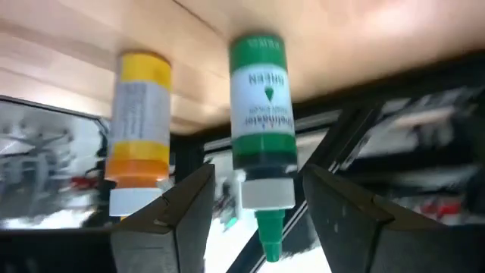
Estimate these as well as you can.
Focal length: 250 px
Depth estimate for the green bottle, please. -> 12.5 cm.
Move the end effector until it points at the green bottle — how far in each direction, sideways and vertical? -> 0.0 cm to the left, 1.4 cm up.
